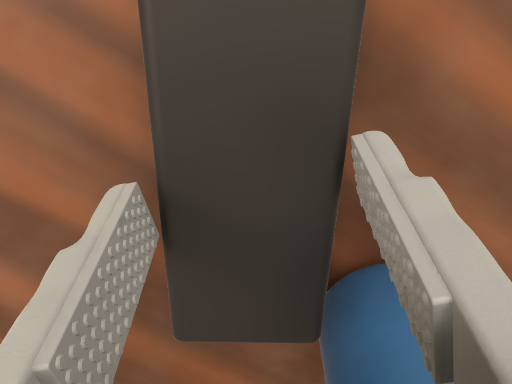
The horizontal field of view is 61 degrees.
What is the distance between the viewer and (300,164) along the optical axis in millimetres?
133

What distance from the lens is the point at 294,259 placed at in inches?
5.96

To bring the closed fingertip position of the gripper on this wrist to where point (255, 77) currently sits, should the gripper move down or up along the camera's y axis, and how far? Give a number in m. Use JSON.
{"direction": "up", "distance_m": 0.027}

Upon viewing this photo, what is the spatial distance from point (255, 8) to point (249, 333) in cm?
11.7

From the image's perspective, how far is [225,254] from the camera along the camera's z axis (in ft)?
0.493

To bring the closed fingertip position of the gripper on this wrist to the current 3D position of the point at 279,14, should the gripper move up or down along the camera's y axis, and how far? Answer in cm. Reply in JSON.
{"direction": "up", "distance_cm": 4.1}

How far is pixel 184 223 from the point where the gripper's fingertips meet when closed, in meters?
0.026

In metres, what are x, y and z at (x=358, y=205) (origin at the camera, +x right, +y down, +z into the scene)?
(0.047, 0.006, 0.199)

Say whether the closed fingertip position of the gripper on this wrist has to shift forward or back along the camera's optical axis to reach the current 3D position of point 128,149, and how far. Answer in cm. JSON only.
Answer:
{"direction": "forward", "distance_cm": 3.9}

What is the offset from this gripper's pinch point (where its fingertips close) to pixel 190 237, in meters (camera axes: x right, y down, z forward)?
(-0.020, 0.020, 0.001)

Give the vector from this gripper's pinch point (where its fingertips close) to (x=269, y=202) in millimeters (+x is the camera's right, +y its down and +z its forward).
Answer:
(7, 8, -6)

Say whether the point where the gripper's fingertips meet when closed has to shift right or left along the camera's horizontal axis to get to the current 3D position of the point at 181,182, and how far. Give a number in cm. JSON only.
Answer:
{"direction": "left", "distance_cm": 2.1}

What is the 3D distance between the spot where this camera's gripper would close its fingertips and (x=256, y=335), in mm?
65

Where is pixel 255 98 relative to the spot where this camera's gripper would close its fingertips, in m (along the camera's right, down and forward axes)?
(0.002, -0.022, -0.023)

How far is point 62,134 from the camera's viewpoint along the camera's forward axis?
0.596 feet

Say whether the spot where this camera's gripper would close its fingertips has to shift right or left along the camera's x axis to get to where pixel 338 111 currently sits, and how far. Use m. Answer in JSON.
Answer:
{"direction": "right", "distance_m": 0.026}

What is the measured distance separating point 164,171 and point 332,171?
5.2 centimetres

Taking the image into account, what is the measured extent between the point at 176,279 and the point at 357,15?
10.3 cm

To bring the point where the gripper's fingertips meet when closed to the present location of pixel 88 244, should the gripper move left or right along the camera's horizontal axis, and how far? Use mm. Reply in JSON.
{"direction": "left", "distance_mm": 40}

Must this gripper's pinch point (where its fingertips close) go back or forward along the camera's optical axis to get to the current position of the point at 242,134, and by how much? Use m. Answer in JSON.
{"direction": "back", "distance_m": 0.018}
